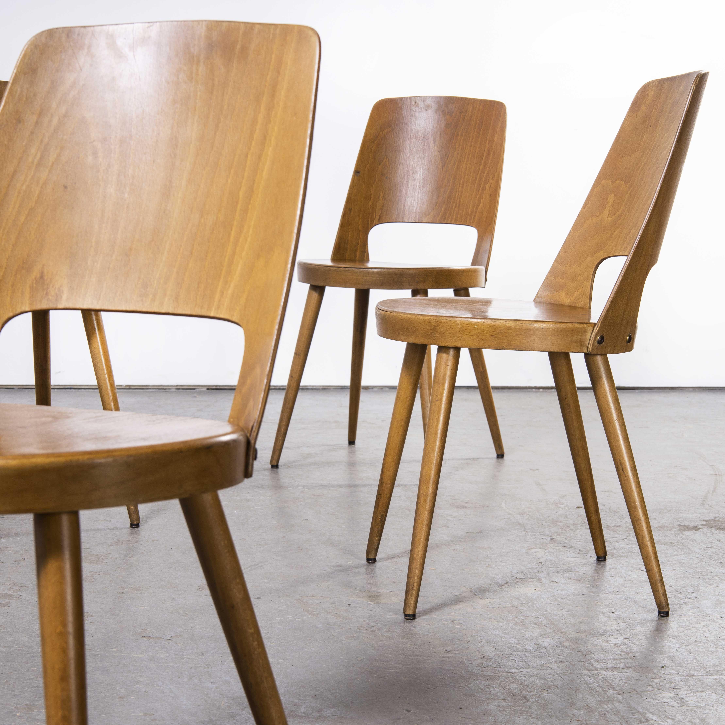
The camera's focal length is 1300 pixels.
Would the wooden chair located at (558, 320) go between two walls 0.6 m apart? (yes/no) Yes
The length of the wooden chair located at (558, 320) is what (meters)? Approximately 0.94 m
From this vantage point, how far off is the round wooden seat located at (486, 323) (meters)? Approximately 1.88 m
